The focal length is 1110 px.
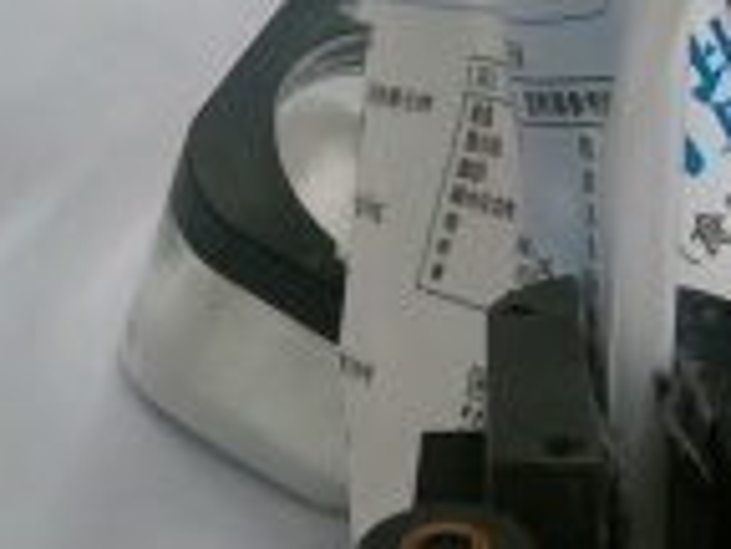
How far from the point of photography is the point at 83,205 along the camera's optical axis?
0.892 ft

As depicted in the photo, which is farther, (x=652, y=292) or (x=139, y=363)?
(x=139, y=363)

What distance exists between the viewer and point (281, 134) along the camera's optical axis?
0.206m

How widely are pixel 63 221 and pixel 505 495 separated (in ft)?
0.679

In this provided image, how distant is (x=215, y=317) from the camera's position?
0.702 feet

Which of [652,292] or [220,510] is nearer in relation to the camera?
[652,292]

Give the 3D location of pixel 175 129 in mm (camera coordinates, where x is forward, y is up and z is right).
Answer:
(292, 36, -47)

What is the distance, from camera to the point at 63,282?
0.852 feet

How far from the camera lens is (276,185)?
0.622ft

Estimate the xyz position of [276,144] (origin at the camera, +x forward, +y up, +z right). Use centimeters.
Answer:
(19.5, 2.2, -1.5)

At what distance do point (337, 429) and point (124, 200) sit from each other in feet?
0.290

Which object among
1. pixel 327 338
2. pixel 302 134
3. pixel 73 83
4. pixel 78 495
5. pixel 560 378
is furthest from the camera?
pixel 73 83

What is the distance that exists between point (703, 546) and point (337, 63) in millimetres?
155

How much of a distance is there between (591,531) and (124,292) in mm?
200

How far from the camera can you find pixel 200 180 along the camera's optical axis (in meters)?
0.186

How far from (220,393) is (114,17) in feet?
0.401

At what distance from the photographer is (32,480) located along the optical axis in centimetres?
23.5

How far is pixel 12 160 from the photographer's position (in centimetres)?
27.2

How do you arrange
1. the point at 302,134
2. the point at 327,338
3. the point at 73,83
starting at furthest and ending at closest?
1. the point at 73,83
2. the point at 302,134
3. the point at 327,338

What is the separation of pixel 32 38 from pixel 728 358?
0.239 meters

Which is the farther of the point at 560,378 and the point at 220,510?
the point at 220,510

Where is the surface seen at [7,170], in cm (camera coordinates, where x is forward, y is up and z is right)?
(27.0, 2.3, -8.2)

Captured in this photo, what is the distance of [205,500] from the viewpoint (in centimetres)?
24.4
